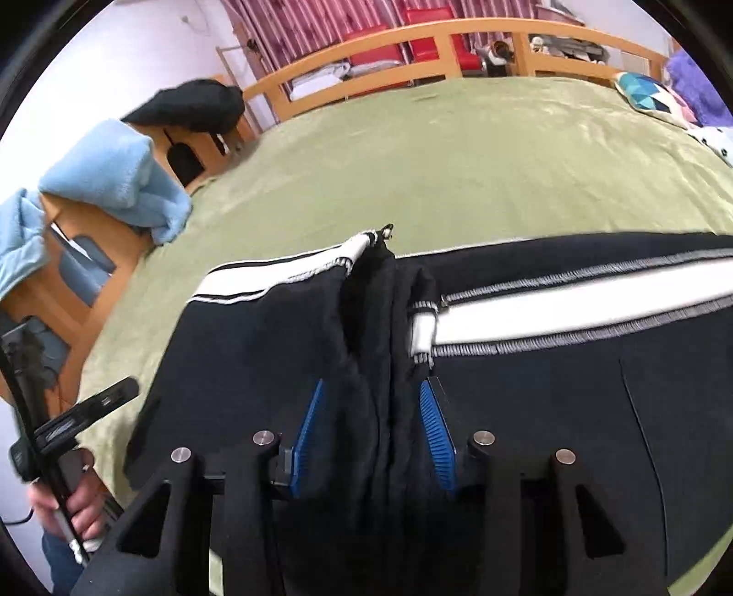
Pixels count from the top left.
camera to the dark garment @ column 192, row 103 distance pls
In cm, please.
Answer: 54.0
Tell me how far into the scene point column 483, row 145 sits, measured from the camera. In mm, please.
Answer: 369
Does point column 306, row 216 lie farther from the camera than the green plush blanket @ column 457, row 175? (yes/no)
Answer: yes
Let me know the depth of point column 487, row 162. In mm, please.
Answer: 331
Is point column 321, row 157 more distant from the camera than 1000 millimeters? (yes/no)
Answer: no
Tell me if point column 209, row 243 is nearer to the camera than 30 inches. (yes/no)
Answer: yes
